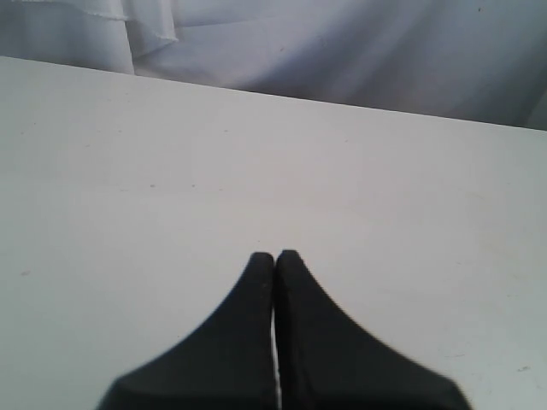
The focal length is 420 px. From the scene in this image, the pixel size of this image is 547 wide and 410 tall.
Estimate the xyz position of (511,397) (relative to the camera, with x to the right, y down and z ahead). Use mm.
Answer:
(163, 144, 288)

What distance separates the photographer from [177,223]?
0.40m

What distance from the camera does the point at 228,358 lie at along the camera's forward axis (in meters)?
0.06

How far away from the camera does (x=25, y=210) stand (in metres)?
0.40

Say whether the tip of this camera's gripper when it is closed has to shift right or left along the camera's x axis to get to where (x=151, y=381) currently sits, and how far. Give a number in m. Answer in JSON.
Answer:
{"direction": "left", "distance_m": 0.017}

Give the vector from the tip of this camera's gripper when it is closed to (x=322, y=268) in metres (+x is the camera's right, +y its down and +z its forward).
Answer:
(0.043, 0.041, 0.251)

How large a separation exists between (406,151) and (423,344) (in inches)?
11.87

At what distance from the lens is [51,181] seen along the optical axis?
0.44 m

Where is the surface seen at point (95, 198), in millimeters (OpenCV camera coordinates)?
(-177, 12, 424)

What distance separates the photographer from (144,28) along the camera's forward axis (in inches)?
31.98

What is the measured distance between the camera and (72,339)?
294 millimetres

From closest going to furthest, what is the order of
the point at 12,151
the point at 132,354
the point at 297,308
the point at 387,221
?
the point at 297,308 → the point at 132,354 → the point at 387,221 → the point at 12,151

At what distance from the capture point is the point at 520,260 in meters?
0.40

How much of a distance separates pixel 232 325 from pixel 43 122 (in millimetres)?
553

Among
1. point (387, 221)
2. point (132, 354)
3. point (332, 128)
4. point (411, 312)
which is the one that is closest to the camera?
point (132, 354)

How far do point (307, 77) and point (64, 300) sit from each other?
66.0cm

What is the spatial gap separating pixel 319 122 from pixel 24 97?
41.6 cm

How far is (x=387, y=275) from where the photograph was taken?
1.219ft

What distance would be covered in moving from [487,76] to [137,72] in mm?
715

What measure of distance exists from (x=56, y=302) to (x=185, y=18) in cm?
64.5

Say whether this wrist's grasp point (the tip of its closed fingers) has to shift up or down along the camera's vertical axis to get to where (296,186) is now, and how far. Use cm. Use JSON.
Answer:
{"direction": "up", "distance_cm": 3.1}

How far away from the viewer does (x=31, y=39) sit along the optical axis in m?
0.80

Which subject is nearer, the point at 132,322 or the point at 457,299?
the point at 132,322

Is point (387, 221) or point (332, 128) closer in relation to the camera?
point (387, 221)

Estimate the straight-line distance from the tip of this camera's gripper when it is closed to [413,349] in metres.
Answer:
0.23

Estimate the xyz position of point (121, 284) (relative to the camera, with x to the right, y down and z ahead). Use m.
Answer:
(-0.119, 0.079, 0.337)

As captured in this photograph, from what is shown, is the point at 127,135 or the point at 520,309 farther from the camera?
the point at 127,135
